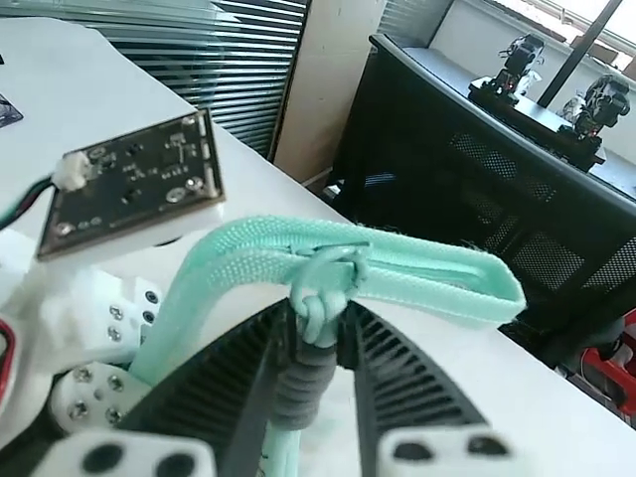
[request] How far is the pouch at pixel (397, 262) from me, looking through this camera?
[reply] around 14.9 cm
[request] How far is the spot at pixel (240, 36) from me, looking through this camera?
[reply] around 109.6 cm
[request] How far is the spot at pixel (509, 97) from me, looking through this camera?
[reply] around 124.0 cm
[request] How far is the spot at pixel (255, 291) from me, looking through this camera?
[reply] around 43.1 cm
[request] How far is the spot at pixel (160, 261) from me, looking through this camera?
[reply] around 41.4 cm
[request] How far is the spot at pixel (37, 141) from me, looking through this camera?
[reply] around 47.1 cm
